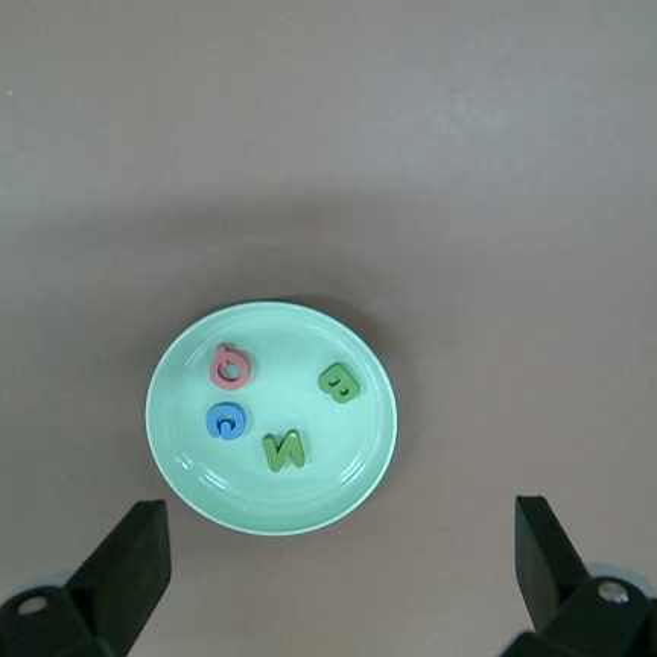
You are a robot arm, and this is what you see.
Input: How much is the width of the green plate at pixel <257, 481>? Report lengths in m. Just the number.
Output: 0.196
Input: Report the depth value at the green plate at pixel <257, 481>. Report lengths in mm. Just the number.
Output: 498
